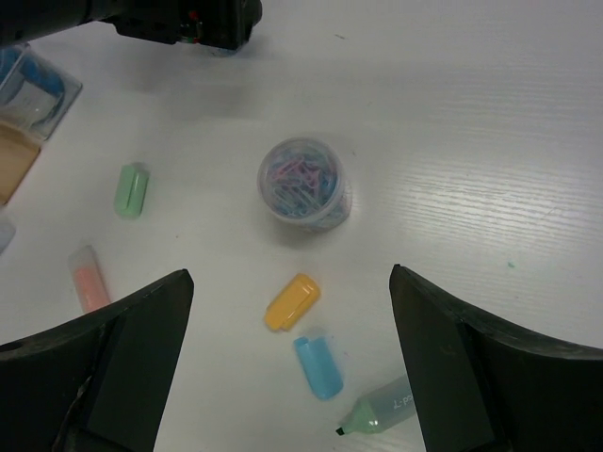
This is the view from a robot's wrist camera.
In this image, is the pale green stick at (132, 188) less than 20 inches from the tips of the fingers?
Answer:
Yes.
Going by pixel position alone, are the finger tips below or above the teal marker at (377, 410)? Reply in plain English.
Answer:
In the picture, the finger tips are above the teal marker at (377, 410).
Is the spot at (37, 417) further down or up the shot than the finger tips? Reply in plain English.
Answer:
The spot at (37, 417) is further down in the shot.
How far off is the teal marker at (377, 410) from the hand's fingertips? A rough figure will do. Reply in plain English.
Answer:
Looks like 6 inches.
